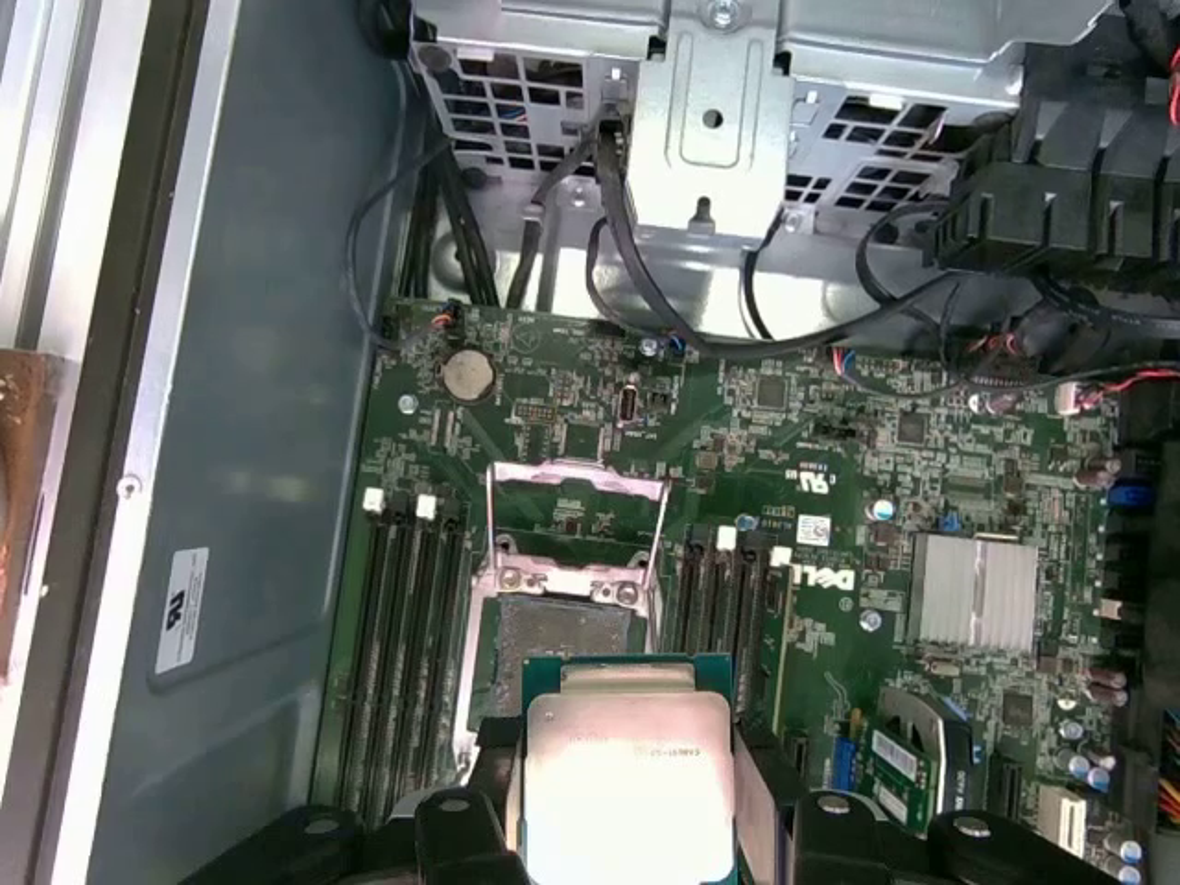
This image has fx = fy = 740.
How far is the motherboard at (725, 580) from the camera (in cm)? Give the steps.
Actual size ≈ 30.2 cm
Opposite edges: (343, 559), (1100, 601)
Apparent size = √((1100 - 343)² + (601 - 559)²) = 758 px
Depth = focal length · actual size / apparent size = 740 · 30.2 / 758 = 29.5 cm
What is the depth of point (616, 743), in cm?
14.5
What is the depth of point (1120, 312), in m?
0.227
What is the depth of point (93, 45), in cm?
33.6
